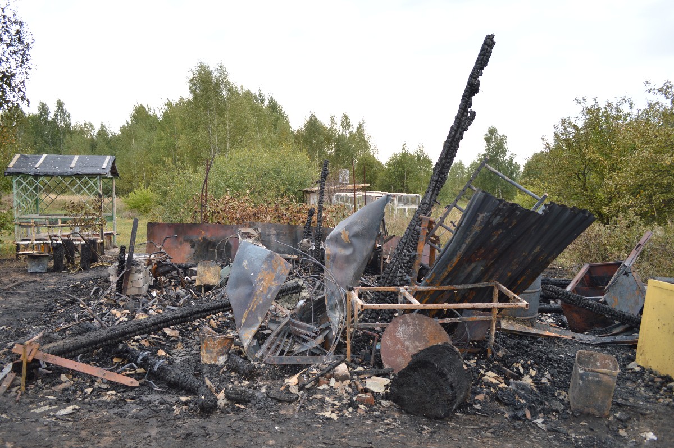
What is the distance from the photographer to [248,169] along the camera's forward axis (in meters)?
20.3

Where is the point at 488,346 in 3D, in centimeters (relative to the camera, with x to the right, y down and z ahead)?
(192, 154, 532)

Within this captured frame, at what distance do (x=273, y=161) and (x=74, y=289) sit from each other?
13595 mm

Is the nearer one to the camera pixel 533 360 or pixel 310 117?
pixel 533 360

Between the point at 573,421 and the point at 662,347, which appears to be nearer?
the point at 573,421

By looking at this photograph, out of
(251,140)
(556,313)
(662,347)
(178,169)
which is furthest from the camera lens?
(251,140)

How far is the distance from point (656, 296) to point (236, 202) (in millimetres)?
11196

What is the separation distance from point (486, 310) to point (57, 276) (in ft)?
35.2

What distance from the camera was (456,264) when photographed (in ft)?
15.7

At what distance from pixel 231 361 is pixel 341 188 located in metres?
16.2

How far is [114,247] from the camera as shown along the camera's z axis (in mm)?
15938

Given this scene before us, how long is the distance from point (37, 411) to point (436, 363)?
3892mm

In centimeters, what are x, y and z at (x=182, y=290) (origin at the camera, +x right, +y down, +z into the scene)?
(-314, 135, 859)

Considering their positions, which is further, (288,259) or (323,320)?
(288,259)

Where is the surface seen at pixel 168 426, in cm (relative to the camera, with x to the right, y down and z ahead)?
(-154, 186, 386)

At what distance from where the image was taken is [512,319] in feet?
21.4

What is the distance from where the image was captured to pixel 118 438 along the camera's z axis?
12.0 ft

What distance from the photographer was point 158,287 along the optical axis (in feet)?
28.4

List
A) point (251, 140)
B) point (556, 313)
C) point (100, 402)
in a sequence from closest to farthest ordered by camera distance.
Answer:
point (100, 402) < point (556, 313) < point (251, 140)

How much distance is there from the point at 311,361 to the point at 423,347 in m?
1.32

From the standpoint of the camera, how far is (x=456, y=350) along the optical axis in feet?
14.1

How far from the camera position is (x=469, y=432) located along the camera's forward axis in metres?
3.85

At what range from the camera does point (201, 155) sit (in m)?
31.2
